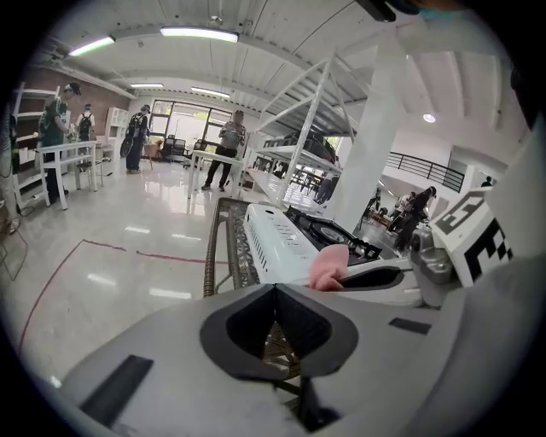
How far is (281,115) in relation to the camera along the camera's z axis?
1.200m

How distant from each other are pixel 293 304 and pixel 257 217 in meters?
0.219

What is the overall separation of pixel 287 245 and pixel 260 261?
2.18 inches

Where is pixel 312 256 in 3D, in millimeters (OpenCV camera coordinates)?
(62, 62, 196)

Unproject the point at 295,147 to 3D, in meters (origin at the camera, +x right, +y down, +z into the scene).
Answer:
(0.155, -0.506, 0.838)

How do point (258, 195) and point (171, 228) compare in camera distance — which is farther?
point (258, 195)

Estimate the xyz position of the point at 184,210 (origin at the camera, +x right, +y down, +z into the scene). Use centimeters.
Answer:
(-123.3, -10.6, 156.0)

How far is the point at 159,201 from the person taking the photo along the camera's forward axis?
1.513 metres

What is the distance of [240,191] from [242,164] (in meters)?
0.865

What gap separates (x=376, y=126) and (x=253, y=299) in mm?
1236

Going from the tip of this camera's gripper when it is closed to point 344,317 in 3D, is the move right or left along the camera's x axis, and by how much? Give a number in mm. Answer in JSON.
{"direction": "right", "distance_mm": 27}

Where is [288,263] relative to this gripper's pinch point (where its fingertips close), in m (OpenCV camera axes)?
(0.012, 0.009, 0.060)

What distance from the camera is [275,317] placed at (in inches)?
3.81

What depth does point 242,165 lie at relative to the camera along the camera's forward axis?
1979 millimetres

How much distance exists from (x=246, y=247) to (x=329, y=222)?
284mm

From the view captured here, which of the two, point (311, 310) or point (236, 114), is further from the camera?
point (236, 114)

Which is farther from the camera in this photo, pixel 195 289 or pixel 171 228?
pixel 171 228

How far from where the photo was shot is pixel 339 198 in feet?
3.227

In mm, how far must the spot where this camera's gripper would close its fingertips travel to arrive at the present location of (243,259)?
182

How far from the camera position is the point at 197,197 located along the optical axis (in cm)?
203.5

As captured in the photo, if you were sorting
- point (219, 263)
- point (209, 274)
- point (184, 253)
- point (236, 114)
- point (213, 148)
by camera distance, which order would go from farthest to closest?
point (213, 148) > point (236, 114) > point (184, 253) > point (219, 263) > point (209, 274)

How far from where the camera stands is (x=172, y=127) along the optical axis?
133.41 inches

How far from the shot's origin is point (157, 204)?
4.706 ft

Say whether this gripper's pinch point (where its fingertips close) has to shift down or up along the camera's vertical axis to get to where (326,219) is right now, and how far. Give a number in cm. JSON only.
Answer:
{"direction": "up", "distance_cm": 4.7}

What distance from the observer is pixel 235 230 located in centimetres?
36.2

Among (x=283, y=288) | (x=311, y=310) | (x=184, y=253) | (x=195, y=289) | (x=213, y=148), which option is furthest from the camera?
(x=213, y=148)

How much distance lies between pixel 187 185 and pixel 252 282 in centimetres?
289.8
